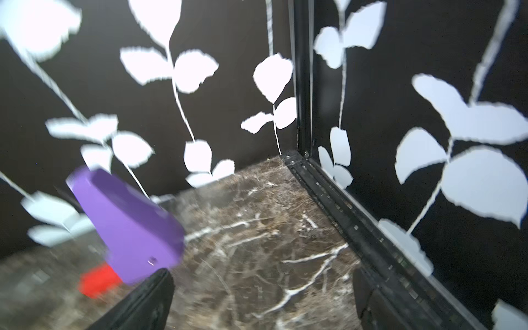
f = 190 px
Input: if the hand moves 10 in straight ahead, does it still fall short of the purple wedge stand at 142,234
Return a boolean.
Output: false
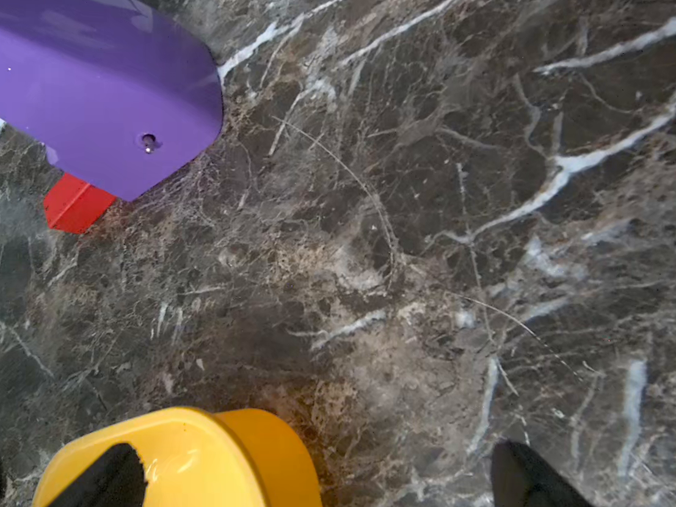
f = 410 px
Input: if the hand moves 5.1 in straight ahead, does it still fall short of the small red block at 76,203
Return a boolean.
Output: true
